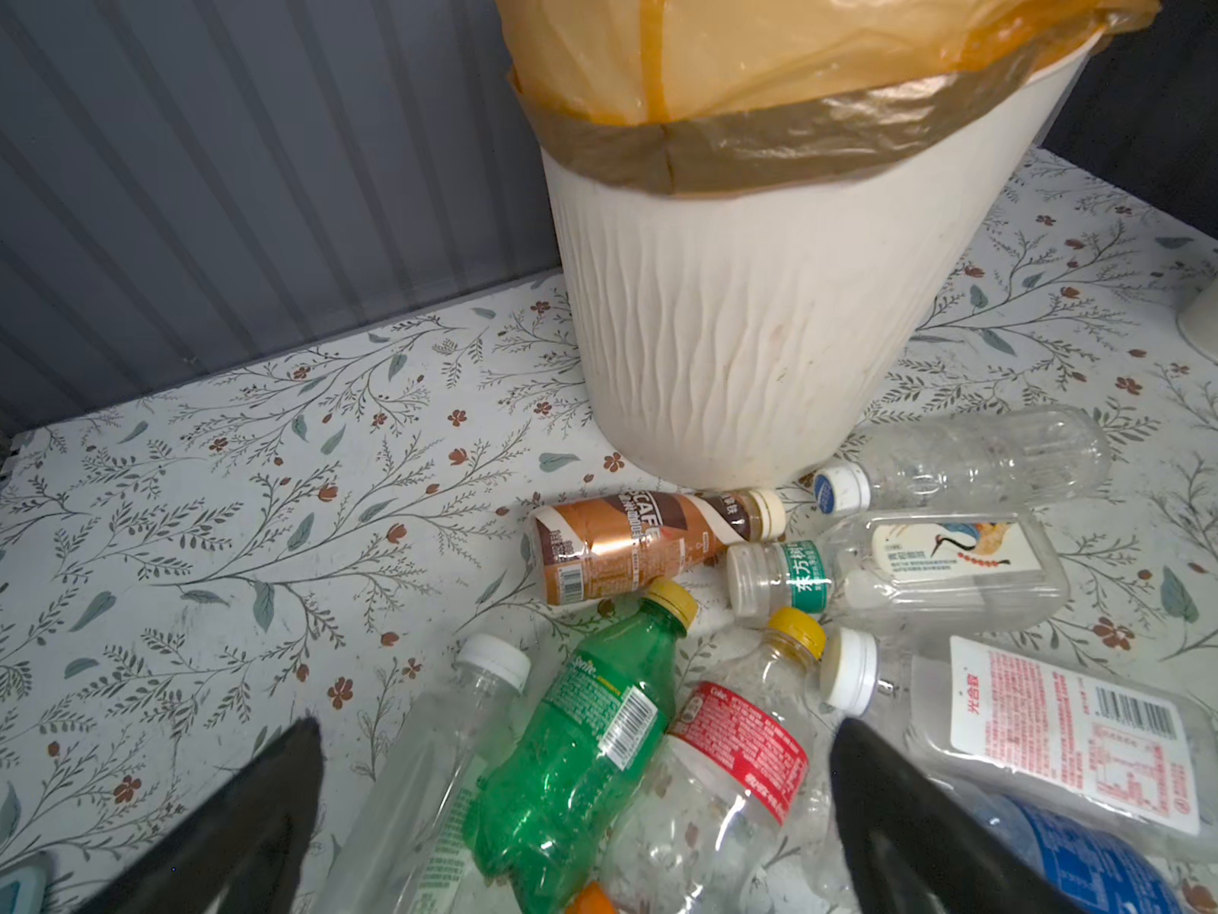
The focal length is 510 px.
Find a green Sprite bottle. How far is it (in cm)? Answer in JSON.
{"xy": [577, 764], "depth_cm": 23.6}
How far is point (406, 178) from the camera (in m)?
0.466
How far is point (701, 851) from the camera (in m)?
0.245
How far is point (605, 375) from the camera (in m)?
0.345
